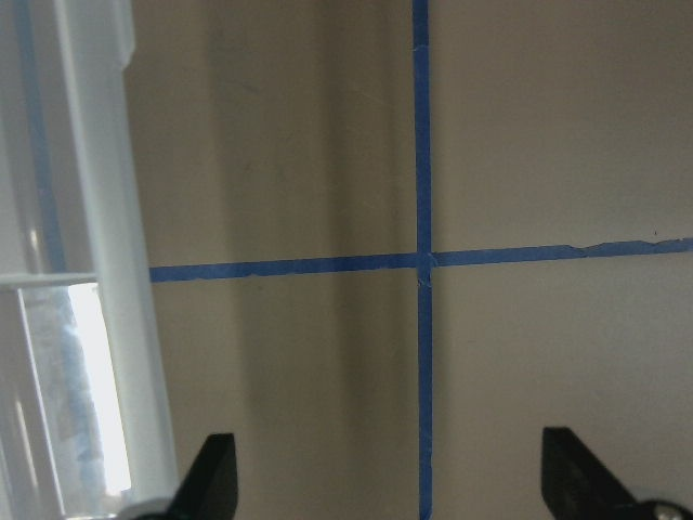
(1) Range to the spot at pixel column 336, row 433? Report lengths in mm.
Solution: 362 mm
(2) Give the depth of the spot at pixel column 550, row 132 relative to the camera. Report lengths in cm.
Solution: 33.5 cm
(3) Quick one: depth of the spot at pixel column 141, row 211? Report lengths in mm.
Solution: 322 mm
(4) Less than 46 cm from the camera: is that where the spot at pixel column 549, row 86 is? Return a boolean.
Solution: true
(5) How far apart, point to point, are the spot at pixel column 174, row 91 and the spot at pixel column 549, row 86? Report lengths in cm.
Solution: 23.9 cm
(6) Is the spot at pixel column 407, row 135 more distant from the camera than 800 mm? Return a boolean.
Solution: false
